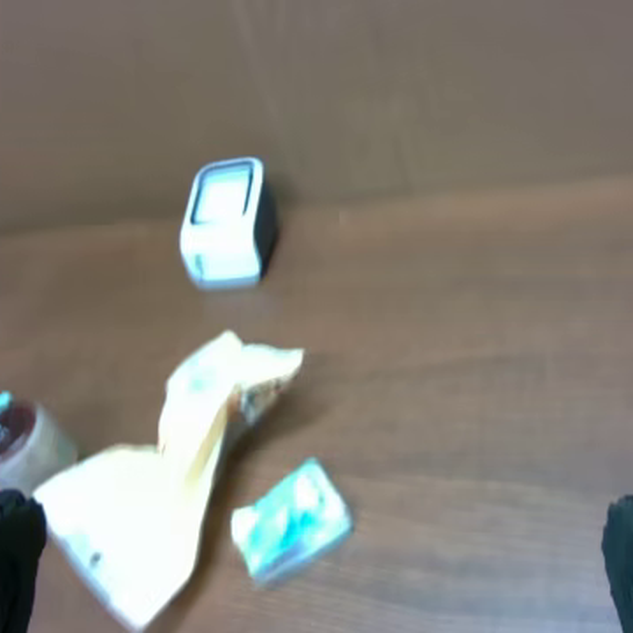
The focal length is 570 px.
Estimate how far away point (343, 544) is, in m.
0.390
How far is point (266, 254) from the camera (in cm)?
65.1
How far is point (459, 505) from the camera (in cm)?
38.8
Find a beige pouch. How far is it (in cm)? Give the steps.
Location: (122, 502)
Edges: (77, 570), (277, 396)
Apparent size = √((277 − 77)² + (570 − 396)²) = 265 px
Physical size ≈ 19.0 cm
Distance = focal length × physical size / apparent size = 570 × 19.0 / 265 = 40.9 cm
